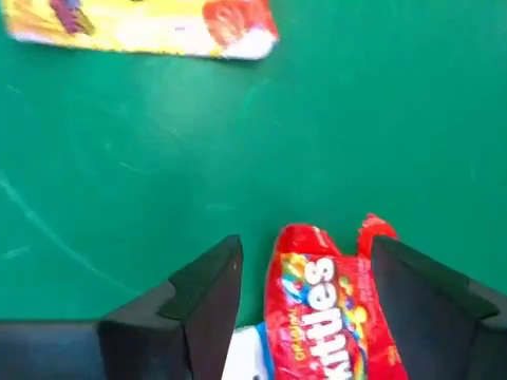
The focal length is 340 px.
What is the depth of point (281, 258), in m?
0.125
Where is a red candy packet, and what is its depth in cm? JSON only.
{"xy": [331, 339], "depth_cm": 12.4}
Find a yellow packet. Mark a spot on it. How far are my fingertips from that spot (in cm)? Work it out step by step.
Where the fingertips would meet: at (311, 252), depth ≈ 11.0 cm
Yellow packet: at (208, 27), depth ≈ 12.0 cm
Forward = object depth − fingertip depth = 12.0 − 11.0 = 1.0 cm
Right of the fingertips ≈ -3.5 cm
Down from the fingertips ≈ -7.7 cm
Straight-line distance = √(forward² + right² + down²) = √(1.0² + (-3.5)² + (-7.7)²) = 8.5 cm
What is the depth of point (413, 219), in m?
0.162
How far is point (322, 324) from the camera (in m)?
0.124
